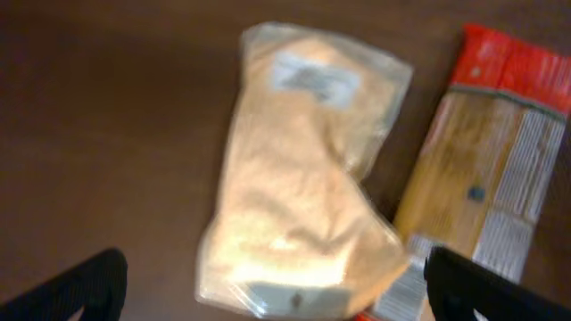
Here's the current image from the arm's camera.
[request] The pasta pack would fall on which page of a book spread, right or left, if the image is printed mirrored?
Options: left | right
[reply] left
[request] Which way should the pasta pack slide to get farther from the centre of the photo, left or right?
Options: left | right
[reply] right
